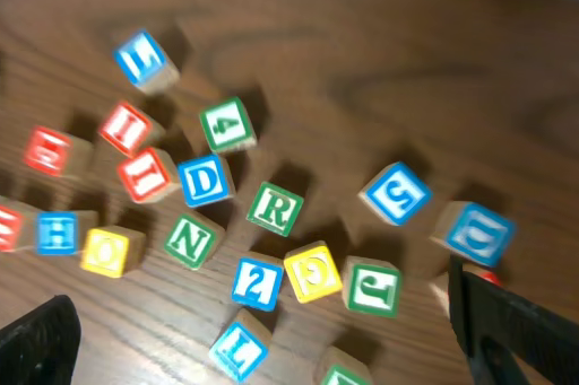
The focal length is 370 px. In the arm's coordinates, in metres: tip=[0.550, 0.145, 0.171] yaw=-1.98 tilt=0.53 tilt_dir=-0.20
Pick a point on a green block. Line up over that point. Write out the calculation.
Green block: at (278, 203)
Going straight down, the gripper lands at: (280, 249)
Offset right in the image: about 0.000 m
Offset up in the image: about 0.033 m
Image right, in the arm's axes = (cos(yaw), sin(yaw)) = (cos(-1.98), sin(-1.98)) = (-0.398, -0.917)
Image up, in the arm's axes = (-sin(yaw), cos(yaw)) = (0.917, -0.398)
Move = offset right * image right + offset up * image up = 0.000 * (-0.398, -0.917) + 0.033 * (0.917, -0.398) = (0.030, -0.013) m
New position = tip + move = (0.550, 0.145) + (0.030, -0.013) = (0.580, 0.132) m
Length of the move = sqrt(0.030^2 + (-0.013)^2) = 0.033 m
Already lined up (within 0.02 m)? 0.033 >= 0.02, so no
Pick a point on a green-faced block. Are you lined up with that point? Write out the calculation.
Green-faced block: at (195, 236)
Going straight down, the gripper lands at: (280, 249)
Offset right in the image: about -0.057 m
Offset up in the image: about 0.010 m
Image right, in the arm's axes = (cos(yaw), sin(yaw)) = (cos(-1.98), sin(-1.98)) = (-0.398, -0.917)
Image up, in the arm's axes = (-sin(yaw), cos(yaw)) = (0.917, -0.398)
Move = offset right * image right + offset up * image up = -0.057 * (-0.398, -0.917) + 0.010 * (0.917, -0.398) = (0.032, 0.048) m
New position = tip + move = (0.550, 0.145) + (0.032, 0.048) = (0.582, 0.193) m
Length of the move = sqrt(0.032^2 + 0.048^2) = 0.058 m
Lined up (within 0.02 m)? 0.058 >= 0.02, so no
